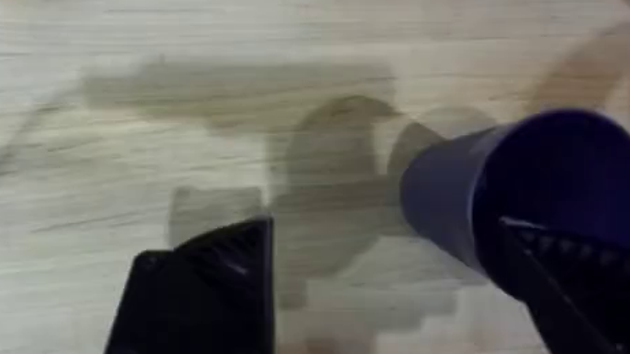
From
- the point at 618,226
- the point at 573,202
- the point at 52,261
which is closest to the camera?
the point at 618,226

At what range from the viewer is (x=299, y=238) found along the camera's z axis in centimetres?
27.9

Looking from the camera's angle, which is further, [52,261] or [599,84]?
[599,84]

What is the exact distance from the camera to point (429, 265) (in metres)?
0.294

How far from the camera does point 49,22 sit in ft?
0.830

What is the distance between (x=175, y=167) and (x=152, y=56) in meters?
0.060

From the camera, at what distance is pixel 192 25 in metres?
0.267

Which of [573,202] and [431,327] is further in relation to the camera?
[431,327]

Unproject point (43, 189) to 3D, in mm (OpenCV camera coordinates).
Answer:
(-144, 6, 253)

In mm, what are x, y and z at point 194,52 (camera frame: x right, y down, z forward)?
(-65, -67, 267)

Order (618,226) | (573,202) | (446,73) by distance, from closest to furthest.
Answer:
1. (618,226)
2. (573,202)
3. (446,73)

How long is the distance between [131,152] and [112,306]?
0.085 metres

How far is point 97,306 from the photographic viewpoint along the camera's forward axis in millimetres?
258

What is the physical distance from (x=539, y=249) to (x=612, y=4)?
21.4cm

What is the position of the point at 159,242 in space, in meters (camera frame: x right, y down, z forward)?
(-0.085, 0.036, 0.264)

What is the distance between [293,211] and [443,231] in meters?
0.087

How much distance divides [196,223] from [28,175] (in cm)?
9.1

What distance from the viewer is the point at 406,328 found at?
292mm

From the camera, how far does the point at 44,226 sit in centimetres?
25.3

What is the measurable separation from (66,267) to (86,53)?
0.374ft

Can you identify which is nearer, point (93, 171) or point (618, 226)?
point (618, 226)

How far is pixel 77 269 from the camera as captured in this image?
0.256 m

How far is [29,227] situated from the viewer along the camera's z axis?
25.1 centimetres
